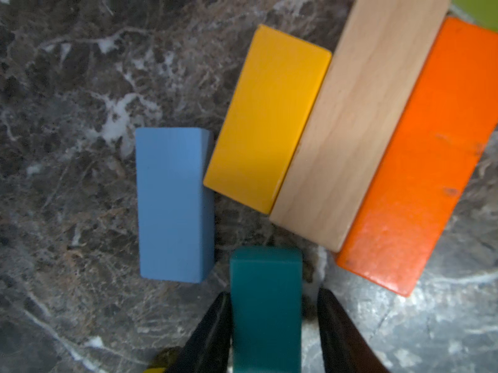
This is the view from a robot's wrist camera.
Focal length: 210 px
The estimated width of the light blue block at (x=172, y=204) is 3.1 cm.
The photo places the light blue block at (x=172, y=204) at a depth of 8.6 cm.
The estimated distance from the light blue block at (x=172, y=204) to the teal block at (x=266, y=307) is 5.5 cm.
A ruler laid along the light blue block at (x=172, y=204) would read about 6.0 cm.
